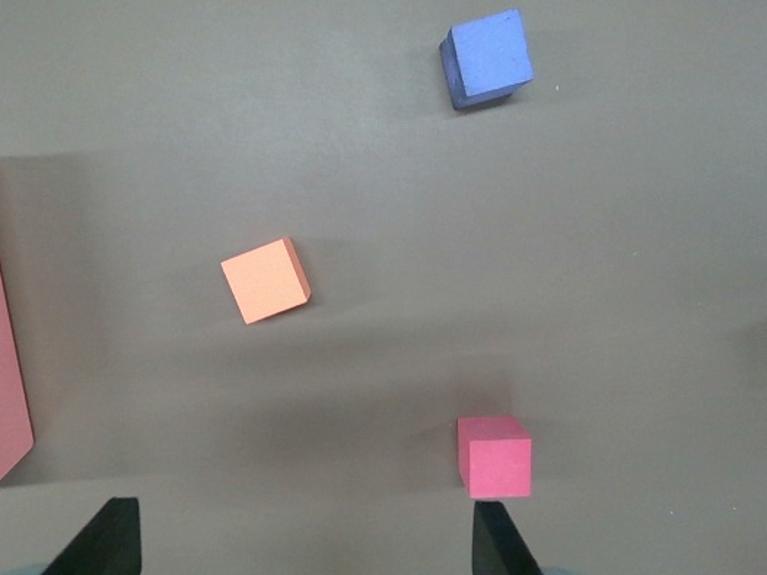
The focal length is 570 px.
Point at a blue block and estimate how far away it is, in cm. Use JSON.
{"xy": [483, 51], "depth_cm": 47.0}
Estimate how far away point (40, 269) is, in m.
0.563
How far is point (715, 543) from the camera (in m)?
0.612
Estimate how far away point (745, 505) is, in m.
0.604
